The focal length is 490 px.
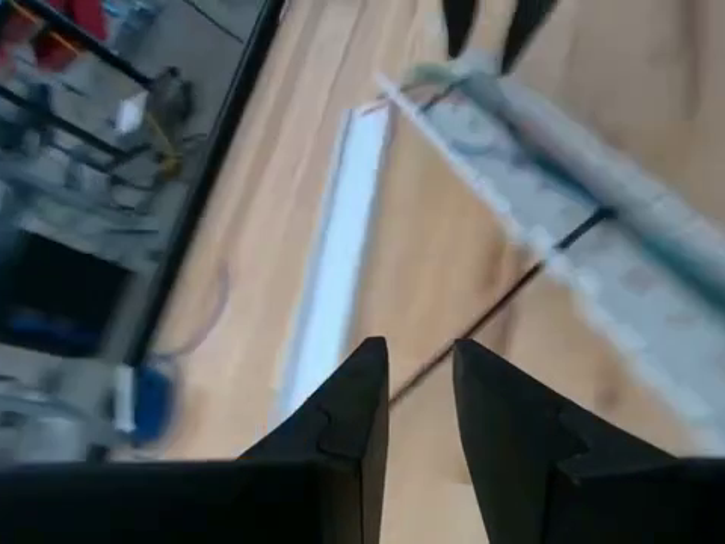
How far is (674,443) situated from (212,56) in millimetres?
3100

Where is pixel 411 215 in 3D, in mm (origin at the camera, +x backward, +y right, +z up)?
(-328, 33, 38)

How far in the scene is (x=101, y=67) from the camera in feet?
10.202

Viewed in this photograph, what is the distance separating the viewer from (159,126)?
2.707 meters

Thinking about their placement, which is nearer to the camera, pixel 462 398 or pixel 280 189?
pixel 462 398

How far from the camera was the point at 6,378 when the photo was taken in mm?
2660

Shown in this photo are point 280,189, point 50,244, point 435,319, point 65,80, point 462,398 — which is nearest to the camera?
point 462,398

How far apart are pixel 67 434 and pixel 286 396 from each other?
248.8 centimetres

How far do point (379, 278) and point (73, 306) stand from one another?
7.908 ft

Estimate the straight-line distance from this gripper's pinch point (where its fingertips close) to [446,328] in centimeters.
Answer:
17.2

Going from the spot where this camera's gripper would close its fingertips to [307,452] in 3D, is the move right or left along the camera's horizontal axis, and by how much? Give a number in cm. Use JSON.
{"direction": "left", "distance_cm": 2.1}

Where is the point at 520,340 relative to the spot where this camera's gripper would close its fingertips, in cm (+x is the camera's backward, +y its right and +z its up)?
(-13.8, 6.6, -1.5)

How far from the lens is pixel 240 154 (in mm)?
512

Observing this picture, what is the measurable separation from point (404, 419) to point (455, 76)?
23.6 centimetres

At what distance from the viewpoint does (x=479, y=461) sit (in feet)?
0.278

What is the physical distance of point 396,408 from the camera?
0.914 ft

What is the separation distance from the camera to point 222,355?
1.324 ft

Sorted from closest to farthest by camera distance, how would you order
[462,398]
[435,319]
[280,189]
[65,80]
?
[462,398]
[435,319]
[280,189]
[65,80]

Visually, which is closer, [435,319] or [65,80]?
[435,319]

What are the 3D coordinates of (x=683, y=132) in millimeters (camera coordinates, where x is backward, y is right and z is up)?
(-231, 156, 68)

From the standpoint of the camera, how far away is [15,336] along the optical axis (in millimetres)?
2177

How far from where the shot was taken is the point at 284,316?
372 millimetres

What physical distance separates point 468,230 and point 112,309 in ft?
8.210

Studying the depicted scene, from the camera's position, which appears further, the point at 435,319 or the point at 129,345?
the point at 129,345

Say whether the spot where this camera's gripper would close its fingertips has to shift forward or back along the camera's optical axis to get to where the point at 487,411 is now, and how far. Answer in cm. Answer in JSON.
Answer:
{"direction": "back", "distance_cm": 2.8}

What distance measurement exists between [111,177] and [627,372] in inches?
120.75

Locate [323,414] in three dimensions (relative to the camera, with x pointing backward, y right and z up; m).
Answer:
(-0.069, -0.005, -0.020)
